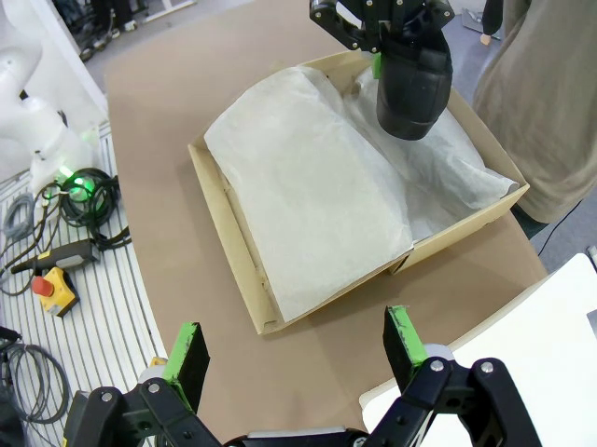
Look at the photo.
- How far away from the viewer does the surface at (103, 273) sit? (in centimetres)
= 64.8
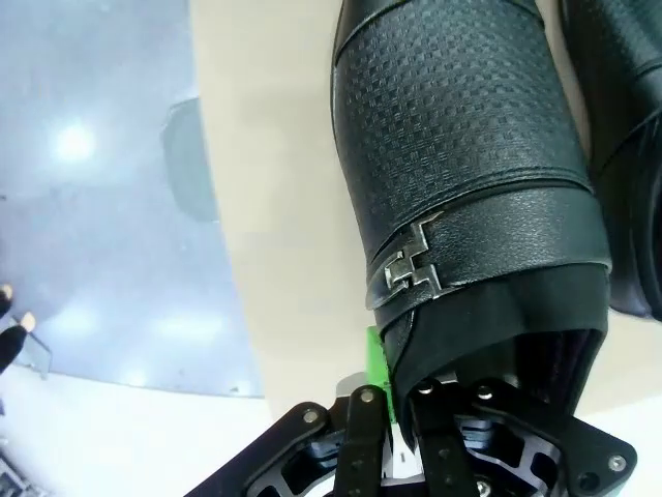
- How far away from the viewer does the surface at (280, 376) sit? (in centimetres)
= 29.5
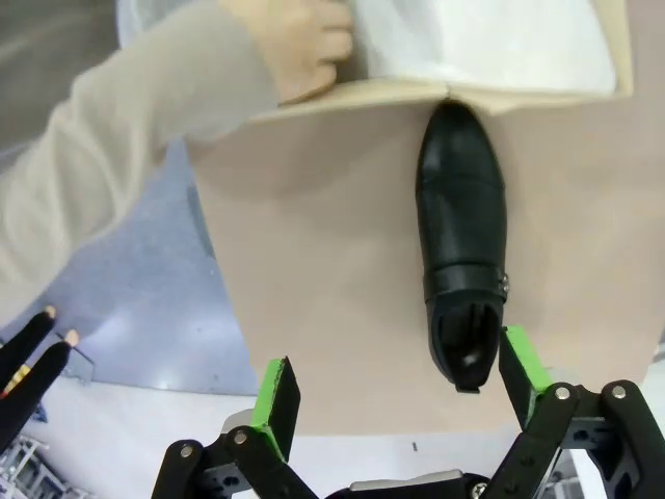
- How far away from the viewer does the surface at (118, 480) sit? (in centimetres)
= 273.1
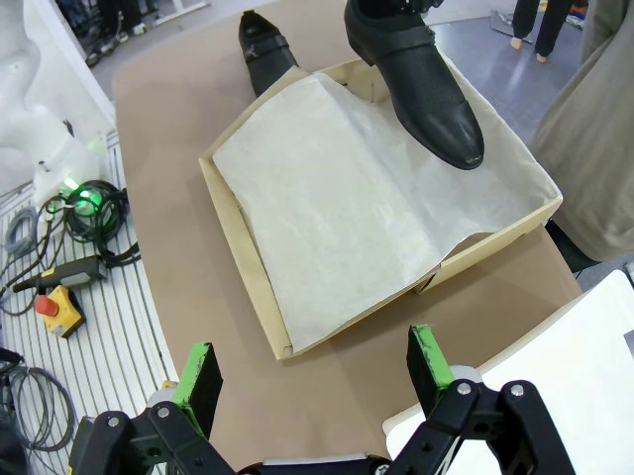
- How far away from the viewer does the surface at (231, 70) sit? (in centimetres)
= 67.2
